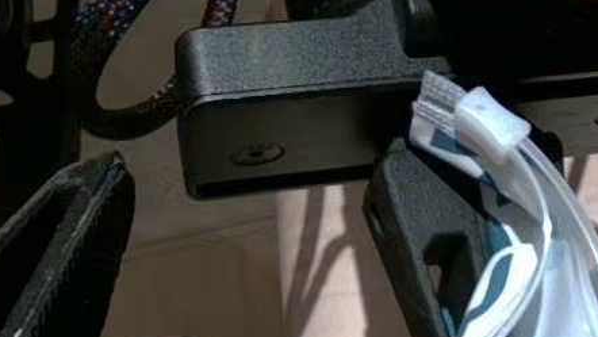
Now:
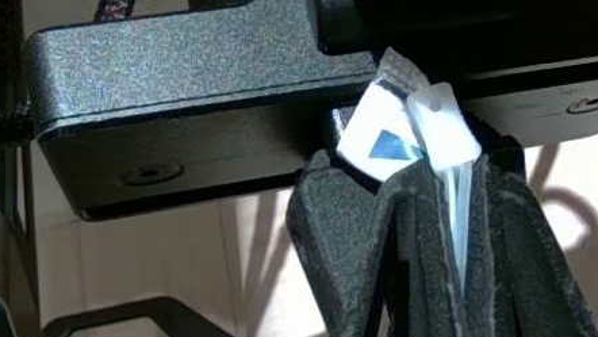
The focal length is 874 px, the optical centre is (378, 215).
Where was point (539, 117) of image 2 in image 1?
[573, 125]
